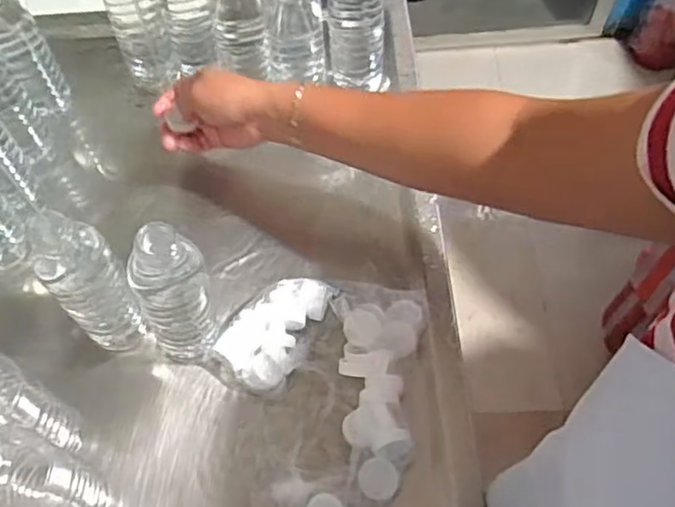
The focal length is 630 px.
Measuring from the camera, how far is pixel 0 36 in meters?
0.594

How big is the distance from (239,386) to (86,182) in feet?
0.992

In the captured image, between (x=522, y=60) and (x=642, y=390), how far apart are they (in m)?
1.795

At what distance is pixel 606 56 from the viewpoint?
1.907m

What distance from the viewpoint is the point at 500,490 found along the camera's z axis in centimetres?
48.8

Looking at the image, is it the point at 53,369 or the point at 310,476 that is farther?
the point at 53,369

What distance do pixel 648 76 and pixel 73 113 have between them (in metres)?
1.692

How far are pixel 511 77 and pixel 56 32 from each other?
57.09 inches

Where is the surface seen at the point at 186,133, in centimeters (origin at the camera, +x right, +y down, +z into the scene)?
(-14.6, -11.6, 60.8)

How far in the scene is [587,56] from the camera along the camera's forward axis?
191.6 cm

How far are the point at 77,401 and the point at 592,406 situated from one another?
430 millimetres

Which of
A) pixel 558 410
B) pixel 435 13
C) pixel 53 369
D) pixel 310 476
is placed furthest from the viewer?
pixel 435 13

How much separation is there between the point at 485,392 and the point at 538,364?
0.152 m

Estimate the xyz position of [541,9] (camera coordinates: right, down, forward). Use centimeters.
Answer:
(67.4, -80.4, 213.8)

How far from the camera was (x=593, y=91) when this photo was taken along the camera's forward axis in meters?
1.907

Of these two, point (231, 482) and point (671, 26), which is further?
point (671, 26)

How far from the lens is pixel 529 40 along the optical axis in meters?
1.938

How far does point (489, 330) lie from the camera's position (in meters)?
1.523

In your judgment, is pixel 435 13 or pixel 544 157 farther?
pixel 435 13

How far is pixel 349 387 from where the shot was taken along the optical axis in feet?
1.820

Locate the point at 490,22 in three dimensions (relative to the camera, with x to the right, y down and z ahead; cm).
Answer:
(50.5, -76.3, 213.3)

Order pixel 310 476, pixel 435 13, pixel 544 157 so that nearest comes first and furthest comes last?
pixel 544 157 < pixel 310 476 < pixel 435 13

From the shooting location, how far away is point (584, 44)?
1926 mm
